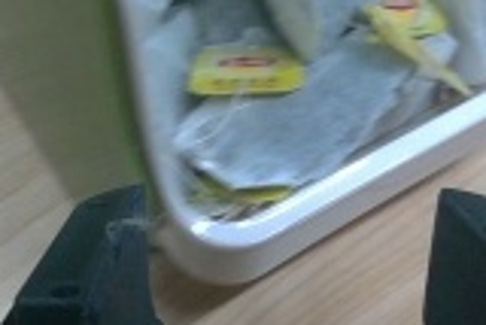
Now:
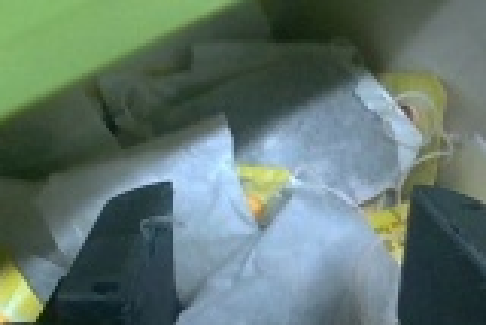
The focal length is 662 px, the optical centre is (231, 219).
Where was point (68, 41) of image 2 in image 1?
out of view
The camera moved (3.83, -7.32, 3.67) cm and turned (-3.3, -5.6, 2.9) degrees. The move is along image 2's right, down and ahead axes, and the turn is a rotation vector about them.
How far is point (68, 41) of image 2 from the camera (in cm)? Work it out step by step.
In image 1: out of view, so can't triangulate
Estimated depth ≈ 7.2 cm
